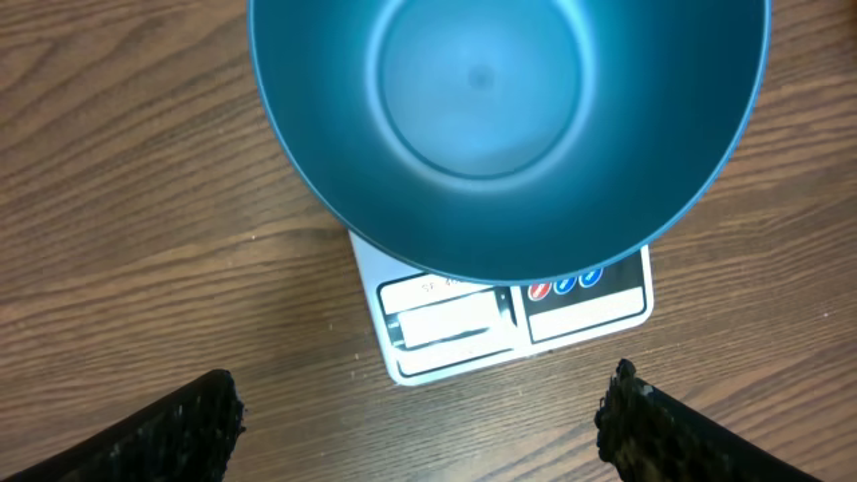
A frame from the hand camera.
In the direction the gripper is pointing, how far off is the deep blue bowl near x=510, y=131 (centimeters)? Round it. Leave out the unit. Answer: 14
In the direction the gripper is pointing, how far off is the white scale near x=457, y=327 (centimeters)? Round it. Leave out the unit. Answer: 12
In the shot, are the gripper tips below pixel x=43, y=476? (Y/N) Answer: N.
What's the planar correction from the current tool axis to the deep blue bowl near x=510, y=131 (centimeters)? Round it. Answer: right: 4; up: 3
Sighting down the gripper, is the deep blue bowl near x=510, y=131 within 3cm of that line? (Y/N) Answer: N.
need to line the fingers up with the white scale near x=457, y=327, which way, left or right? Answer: right
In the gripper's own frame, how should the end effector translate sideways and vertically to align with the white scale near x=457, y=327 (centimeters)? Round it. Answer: right: 1; down: 7
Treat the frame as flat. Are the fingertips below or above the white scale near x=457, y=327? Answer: Below.
